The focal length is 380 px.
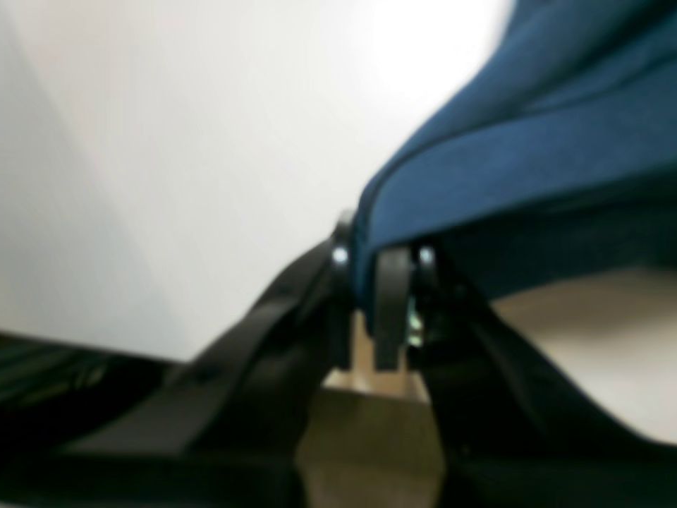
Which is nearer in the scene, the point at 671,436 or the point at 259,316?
the point at 259,316

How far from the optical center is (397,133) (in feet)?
0.48

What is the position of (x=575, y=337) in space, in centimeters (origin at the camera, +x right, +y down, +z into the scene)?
(8.7, 3.1, 13.3)

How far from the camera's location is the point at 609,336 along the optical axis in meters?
0.13

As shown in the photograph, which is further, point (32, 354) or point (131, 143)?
point (32, 354)

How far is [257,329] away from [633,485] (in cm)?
5.9

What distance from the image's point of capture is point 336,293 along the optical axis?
3.62 inches

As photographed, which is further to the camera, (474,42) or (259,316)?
(474,42)

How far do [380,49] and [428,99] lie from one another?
0.03 m

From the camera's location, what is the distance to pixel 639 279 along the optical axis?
0.410ft

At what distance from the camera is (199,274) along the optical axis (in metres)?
0.17

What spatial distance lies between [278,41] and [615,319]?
0.17 meters

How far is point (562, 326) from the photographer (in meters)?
0.13

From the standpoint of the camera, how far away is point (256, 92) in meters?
0.16

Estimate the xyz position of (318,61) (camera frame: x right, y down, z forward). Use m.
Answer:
(-0.008, -0.077, 0.155)

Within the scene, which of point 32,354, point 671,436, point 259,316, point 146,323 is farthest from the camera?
point 32,354

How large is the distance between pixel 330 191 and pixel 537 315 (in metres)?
0.09

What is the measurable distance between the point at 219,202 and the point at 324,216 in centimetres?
4.6

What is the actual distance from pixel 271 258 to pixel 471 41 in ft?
0.37

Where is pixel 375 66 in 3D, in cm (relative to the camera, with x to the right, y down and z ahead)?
(1.5, -7.3, 14.9)

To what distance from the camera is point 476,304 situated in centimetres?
8.0

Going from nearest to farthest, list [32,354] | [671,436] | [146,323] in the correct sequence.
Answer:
[671,436]
[146,323]
[32,354]

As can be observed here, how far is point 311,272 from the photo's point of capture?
9.2cm
